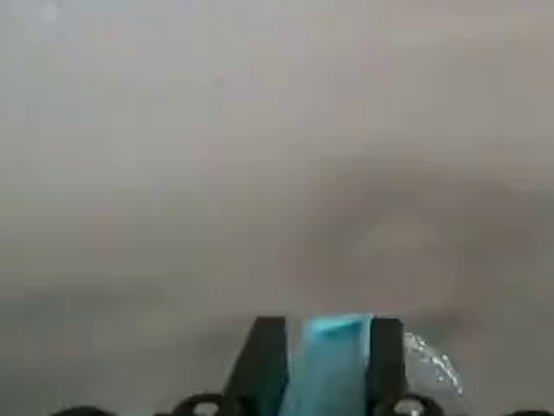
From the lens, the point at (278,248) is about 298mm away.
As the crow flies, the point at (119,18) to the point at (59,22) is 25mm.
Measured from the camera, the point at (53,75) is 292mm away.
